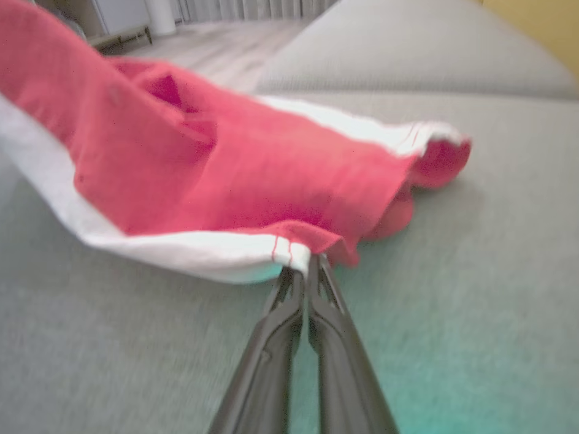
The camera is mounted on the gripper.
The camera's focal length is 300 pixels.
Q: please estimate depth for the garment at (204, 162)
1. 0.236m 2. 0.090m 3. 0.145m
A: 3. 0.145m
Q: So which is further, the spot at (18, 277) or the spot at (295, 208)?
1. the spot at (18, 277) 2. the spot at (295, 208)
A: 1. the spot at (18, 277)
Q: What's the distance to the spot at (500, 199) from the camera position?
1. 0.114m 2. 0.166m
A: 2. 0.166m
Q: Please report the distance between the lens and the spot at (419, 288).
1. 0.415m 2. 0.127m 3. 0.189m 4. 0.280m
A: 2. 0.127m
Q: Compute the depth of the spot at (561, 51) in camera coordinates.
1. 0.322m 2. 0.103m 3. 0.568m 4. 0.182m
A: 3. 0.568m
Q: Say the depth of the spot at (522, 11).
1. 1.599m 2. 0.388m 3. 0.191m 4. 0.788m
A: 4. 0.788m
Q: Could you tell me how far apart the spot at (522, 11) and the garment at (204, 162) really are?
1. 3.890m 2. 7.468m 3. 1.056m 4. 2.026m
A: 3. 1.056m
